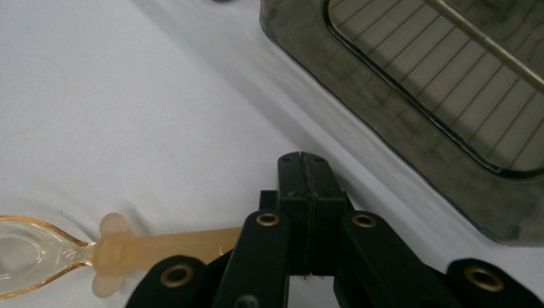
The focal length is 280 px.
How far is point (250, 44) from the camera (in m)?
0.135
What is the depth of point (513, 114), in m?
0.132
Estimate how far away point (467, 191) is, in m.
0.104
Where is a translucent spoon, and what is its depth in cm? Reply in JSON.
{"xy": [42, 253], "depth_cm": 9.9}
